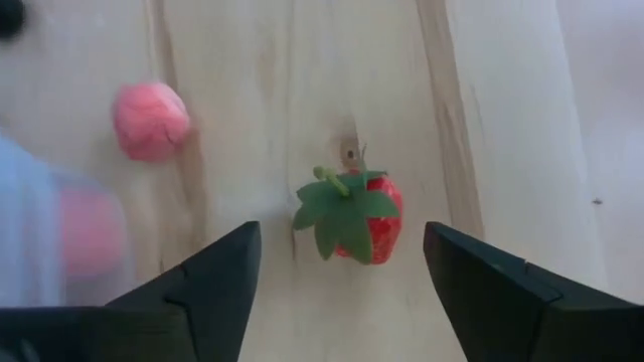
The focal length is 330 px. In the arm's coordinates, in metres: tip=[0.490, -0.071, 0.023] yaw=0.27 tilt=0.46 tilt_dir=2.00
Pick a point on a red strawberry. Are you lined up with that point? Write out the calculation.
Red strawberry: pixel (354, 217)
Spot straight below the gripper: (351, 236)
Offset right in the picture ≈ 0.000 m
Offset up in the picture ≈ 0.007 m
Picture right, in the arm's axes = (cos(yaw), sin(yaw)) = (cos(0.27), sin(0.27)) = (0.964, 0.267)
Picture up, in the arm's axes = (-sin(yaw), cos(yaw)) = (-0.267, 0.964)
Move = offset right × picture right + offset up × picture up = 0.000 × (0.964, 0.267) + 0.007 × (-0.267, 0.964) = (-0.002, 0.007) m
Target = tip + move = (0.490, -0.071) + (-0.002, 0.007) = (0.488, -0.064) m
Distance to move = √((-0.002)² + 0.007²) = 0.007 m
Lined up (within 0.02 m)? 0.007 < 0.02, so yes
